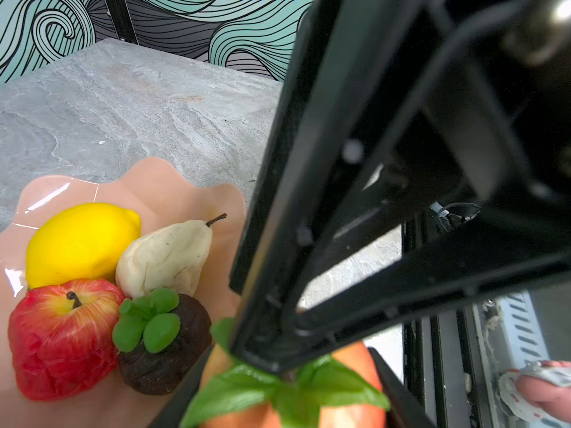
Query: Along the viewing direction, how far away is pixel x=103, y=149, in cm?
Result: About 36.0cm from the camera.
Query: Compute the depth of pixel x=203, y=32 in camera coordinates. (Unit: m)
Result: 0.596m or so.
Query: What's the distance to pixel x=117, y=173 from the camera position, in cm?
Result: The camera is 33.4cm from pixel x=117, y=173.
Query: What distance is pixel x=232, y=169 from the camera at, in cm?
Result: 35.9cm or so.
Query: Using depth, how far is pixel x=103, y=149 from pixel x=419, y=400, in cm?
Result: About 48.2cm, straight-line.
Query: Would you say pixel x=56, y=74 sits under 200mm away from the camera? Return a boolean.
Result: false
